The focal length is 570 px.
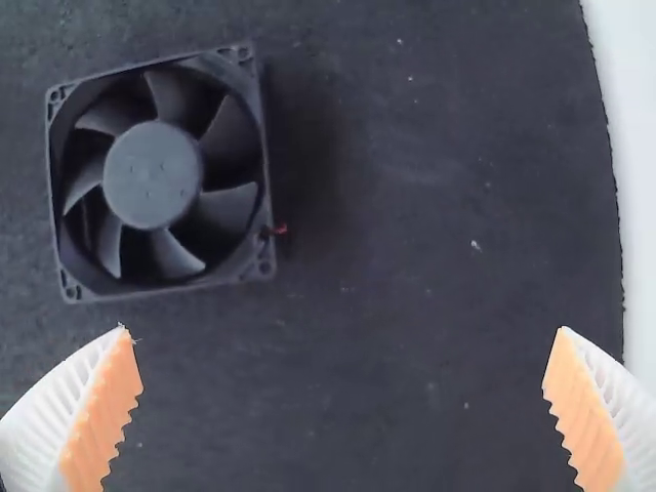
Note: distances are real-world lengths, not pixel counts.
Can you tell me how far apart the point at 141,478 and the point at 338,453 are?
0.104 m

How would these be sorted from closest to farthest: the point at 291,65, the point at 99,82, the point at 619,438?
the point at 619,438 → the point at 99,82 → the point at 291,65

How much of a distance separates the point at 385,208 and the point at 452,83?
0.215ft

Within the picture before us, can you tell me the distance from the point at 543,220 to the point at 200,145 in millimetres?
157

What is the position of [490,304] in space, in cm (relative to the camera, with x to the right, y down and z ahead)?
(7.1, 2.2, 25.2)

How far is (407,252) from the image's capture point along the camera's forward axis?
248 millimetres

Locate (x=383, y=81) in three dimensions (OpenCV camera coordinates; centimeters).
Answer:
(2.1, -7.8, 23.9)

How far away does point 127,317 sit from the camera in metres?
0.246

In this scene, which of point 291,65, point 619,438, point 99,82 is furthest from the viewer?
point 291,65

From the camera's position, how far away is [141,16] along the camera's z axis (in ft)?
0.757

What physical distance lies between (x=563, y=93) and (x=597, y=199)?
54mm

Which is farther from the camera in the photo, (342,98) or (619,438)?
(342,98)

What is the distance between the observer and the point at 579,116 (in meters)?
0.244

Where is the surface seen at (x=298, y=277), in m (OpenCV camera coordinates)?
(-0.016, 0.008, 0.247)

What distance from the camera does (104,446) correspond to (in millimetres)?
103

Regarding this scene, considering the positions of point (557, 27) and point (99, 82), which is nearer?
point (99, 82)

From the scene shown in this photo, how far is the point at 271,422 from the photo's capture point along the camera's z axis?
25.5 cm

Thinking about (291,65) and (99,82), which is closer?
(99,82)

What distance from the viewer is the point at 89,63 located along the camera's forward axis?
0.232m

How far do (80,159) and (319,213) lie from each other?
0.107m

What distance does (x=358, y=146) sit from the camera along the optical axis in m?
0.242

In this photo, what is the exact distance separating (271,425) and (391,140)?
142 mm

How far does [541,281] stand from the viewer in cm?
25.2
